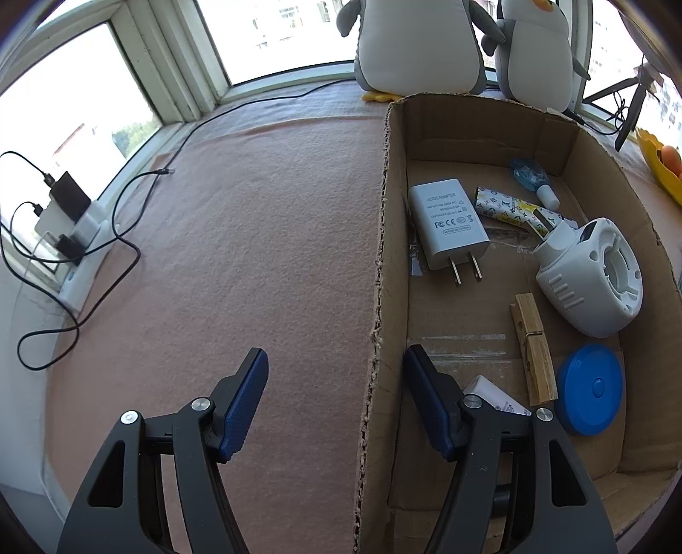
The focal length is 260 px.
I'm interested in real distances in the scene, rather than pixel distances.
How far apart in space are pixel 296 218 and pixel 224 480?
0.601 ft

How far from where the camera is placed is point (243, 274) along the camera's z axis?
6.87 inches

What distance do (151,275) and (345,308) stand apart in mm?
181

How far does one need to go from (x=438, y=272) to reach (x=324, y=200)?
10.3cm

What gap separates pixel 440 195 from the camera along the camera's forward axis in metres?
0.137

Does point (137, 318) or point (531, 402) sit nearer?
point (531, 402)

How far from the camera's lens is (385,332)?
8.0 centimetres

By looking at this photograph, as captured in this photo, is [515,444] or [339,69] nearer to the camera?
[515,444]

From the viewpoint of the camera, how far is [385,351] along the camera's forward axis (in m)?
0.081

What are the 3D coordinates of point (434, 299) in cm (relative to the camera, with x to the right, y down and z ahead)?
(5.4, 0.9, 13.8)

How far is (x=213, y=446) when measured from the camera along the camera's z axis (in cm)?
6.2

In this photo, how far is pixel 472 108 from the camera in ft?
0.483

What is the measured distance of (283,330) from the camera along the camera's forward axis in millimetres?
149

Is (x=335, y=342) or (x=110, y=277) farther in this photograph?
(x=110, y=277)

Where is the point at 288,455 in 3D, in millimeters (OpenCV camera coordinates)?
(-25, 88, 113)

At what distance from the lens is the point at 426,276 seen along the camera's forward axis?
14.5 cm

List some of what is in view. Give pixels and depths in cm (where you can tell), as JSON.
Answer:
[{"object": "blue label", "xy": [532, 179], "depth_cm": 14.6}, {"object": "blue round lid", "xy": [590, 390]}, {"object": "open cardboard box", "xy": [383, 264], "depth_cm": 8.7}, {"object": "white power adapter", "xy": [448, 230], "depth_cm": 12.9}, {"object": "wooden clothespin", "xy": [532, 345], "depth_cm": 9.9}, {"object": "patterned tube", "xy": [511, 212], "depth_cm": 13.7}]

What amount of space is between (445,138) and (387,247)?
0.150m
